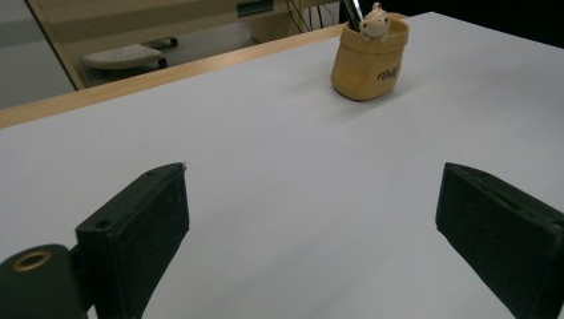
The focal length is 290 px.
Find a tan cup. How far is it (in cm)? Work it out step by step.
Pixel: (367, 65)
Endpoints: (339, 50), (399, 65)
Span in pixels = sqrt((399 - 339)^2 + (65 - 50)^2) = 62 px
Actual span: about 7.2 cm
Depth = focal length * actual span / span in pixels = 290 * 7.2 / 62 = 33.7 cm
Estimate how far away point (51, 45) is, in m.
1.102
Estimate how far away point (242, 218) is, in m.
0.226
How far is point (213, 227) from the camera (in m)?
0.220
